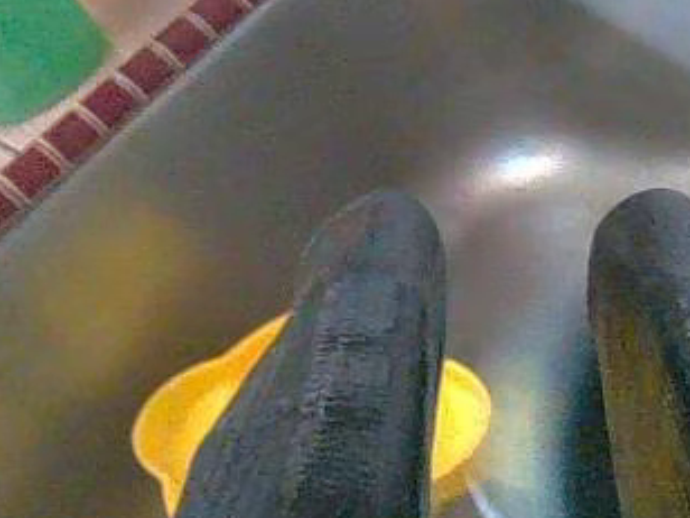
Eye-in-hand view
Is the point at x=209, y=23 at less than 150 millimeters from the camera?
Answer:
no
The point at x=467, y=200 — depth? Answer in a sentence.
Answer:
The camera is separated from the point at x=467, y=200 by 412 millimeters.
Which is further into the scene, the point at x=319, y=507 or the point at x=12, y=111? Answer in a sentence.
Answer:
Of the point at x=319, y=507 and the point at x=12, y=111, the one farther from the camera is the point at x=12, y=111.
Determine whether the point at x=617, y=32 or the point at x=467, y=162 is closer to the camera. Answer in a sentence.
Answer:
Comparing the point at x=617, y=32 and the point at x=467, y=162, the smaller distance from the camera belongs to the point at x=617, y=32.
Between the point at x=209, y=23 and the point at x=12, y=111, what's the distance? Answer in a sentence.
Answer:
The point at x=12, y=111 lies at a distance from the point at x=209, y=23 of about 82 millimeters.
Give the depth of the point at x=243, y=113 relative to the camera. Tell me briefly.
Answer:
The point at x=243, y=113 is at a depth of 372 millimeters.
